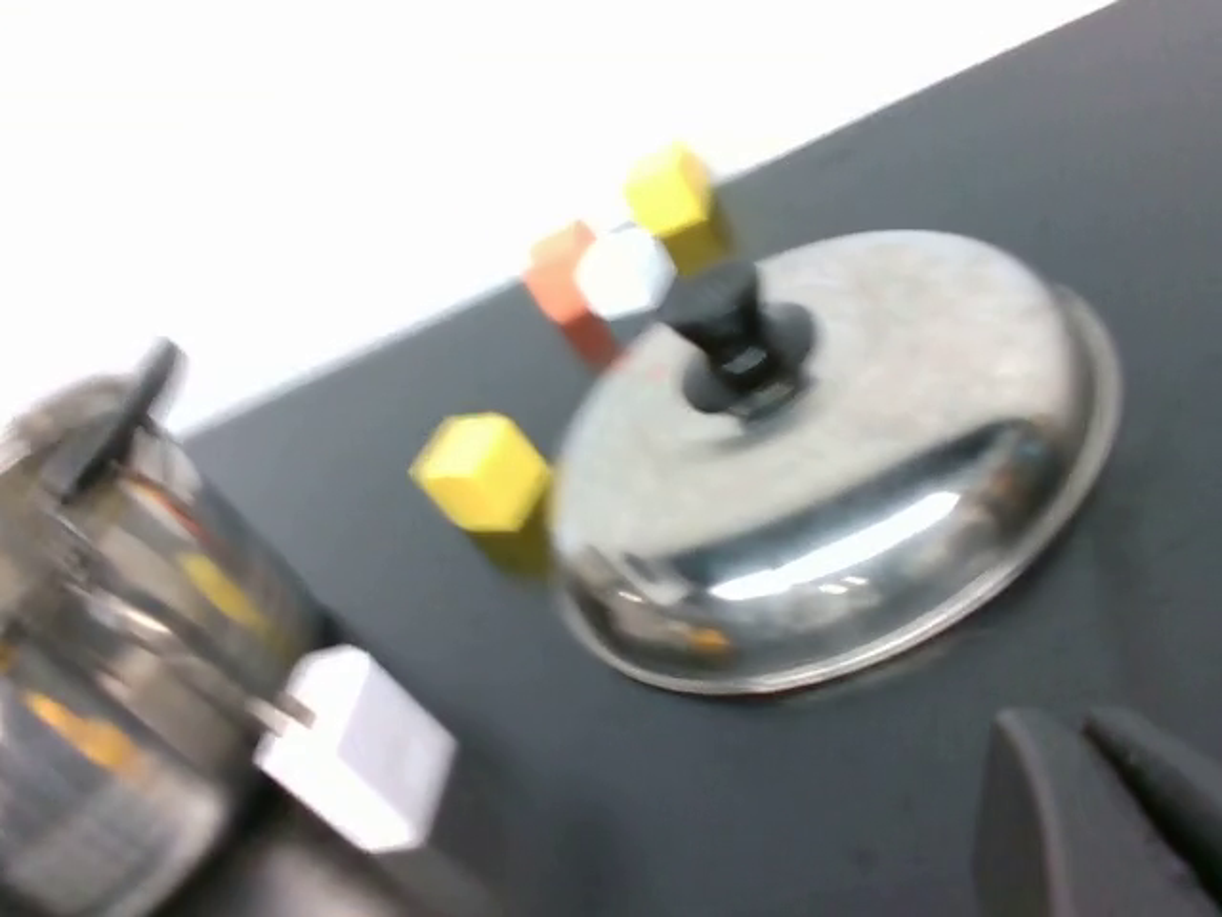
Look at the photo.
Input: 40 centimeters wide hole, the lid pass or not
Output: Yep.
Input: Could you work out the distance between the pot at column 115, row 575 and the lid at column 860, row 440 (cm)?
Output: 26.3 centimeters.
